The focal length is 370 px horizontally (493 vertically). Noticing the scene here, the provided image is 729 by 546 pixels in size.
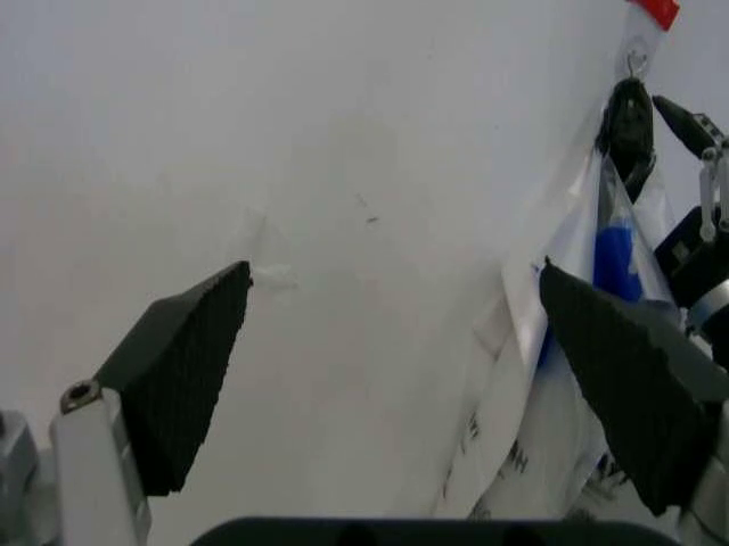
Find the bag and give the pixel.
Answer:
[570,375]

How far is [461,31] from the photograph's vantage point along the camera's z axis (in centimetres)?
37.7

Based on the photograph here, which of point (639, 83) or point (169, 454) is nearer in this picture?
point (169, 454)

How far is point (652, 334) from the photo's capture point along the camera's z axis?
3.29 inches

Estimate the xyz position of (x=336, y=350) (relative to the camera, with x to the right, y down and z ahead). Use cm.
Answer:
(-3.1, 6.7, 43.6)

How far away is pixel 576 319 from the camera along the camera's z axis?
10.6cm

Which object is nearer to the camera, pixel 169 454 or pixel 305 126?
pixel 169 454

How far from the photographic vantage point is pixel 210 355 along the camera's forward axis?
10.2 cm

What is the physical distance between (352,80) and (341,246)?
0.131 m

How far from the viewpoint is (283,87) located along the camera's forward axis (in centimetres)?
37.2

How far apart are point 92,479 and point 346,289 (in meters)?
0.363

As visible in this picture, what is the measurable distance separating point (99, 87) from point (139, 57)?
0.045 m

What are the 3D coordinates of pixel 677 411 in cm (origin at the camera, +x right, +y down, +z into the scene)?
(6.4, 2.1, 7.5)

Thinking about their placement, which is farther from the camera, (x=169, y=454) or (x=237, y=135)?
(x=237, y=135)

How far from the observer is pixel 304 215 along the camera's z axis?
40.0 cm

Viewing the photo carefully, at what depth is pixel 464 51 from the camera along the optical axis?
38.1 cm

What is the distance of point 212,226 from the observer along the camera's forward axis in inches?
15.47

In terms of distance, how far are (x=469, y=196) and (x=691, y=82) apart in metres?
0.262
